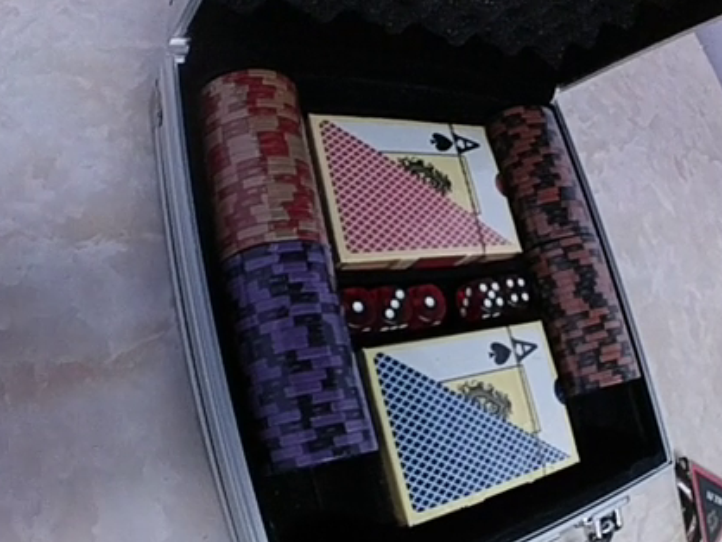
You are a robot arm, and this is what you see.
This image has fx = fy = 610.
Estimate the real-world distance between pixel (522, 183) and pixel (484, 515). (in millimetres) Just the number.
149
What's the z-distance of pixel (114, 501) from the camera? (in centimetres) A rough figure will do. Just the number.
18
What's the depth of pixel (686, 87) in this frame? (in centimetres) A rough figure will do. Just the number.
49
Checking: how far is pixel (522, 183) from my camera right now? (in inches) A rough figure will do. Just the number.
11
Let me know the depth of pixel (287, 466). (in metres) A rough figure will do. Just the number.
0.17
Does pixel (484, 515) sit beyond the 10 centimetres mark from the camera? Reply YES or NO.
YES
